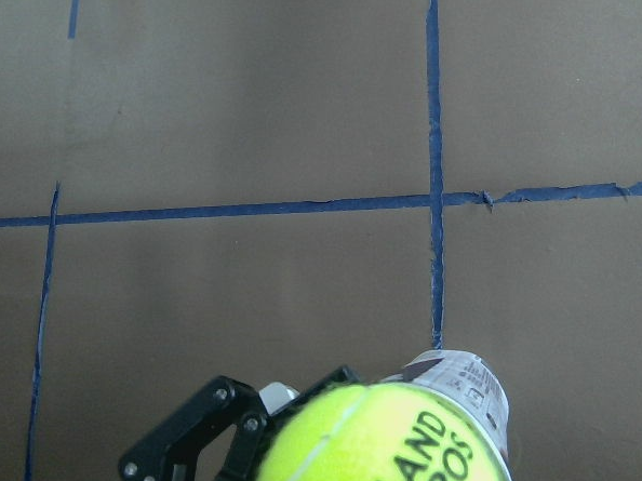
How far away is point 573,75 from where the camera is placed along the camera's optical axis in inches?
14.63

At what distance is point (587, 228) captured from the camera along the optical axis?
0.353 m

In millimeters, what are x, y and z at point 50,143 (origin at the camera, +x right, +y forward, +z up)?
(-295, 546, 106)

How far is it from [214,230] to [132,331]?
12.5 centimetres

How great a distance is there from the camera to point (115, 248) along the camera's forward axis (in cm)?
49.6

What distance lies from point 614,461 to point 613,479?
12 mm

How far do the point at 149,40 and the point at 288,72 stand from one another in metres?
0.169

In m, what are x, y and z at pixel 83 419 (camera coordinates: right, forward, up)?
(-0.226, 0.479, -0.171)

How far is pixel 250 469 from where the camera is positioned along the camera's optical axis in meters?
0.146

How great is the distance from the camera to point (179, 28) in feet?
1.664

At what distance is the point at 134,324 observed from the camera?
475 mm

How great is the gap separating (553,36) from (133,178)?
15.59 inches

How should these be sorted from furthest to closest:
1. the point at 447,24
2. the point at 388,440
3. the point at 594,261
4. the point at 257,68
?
the point at 257,68 → the point at 447,24 → the point at 594,261 → the point at 388,440

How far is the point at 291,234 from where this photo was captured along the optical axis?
43.3 centimetres

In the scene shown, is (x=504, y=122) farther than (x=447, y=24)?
No

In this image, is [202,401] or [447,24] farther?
[447,24]

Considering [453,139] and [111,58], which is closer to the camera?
[453,139]

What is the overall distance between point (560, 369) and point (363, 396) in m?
0.262

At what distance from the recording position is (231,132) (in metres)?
0.468

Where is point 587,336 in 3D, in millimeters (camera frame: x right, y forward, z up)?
(184, 344, -67)

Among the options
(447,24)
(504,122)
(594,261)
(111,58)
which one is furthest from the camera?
(111,58)

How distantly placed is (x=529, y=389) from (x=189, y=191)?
13.17 inches

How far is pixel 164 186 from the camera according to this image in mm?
486
